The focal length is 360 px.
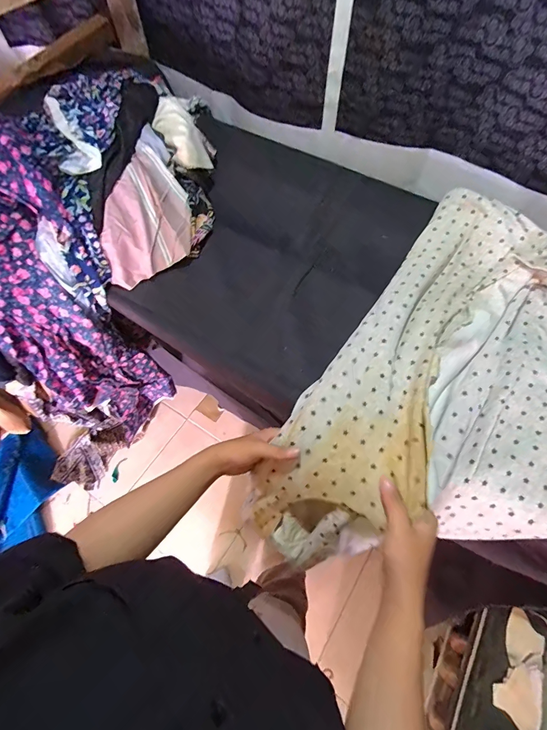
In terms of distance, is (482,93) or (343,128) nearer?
(482,93)

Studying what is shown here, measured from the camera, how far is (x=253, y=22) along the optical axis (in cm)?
73.9

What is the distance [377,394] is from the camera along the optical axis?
45.7 cm

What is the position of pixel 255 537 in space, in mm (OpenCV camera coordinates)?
(-61, 581, 1206)

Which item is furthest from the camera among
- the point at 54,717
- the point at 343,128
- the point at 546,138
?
the point at 343,128

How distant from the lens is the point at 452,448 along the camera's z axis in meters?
0.42

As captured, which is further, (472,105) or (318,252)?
(472,105)

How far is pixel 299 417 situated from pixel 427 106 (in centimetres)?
71.0

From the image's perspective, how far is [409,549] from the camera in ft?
1.23

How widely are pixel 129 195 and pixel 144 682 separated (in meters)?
0.61

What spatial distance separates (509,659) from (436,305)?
579 millimetres

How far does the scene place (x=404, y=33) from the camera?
64.1 cm

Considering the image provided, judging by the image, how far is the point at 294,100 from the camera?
80.4 centimetres

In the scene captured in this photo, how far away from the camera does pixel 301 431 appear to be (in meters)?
0.45

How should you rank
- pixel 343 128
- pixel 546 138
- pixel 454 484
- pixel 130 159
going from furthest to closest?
pixel 343 128
pixel 546 138
pixel 130 159
pixel 454 484

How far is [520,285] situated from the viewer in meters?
0.55

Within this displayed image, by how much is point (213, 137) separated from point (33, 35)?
878 mm

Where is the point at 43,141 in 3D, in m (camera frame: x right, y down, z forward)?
(-0.346, -0.337, 0.541)

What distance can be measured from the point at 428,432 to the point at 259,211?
48.9cm

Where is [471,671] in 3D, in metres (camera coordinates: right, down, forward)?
(0.324, 0.501, 0.587)

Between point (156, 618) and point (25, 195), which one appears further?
point (25, 195)

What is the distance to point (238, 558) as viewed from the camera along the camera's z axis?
119.0 centimetres

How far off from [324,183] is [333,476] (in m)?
0.55
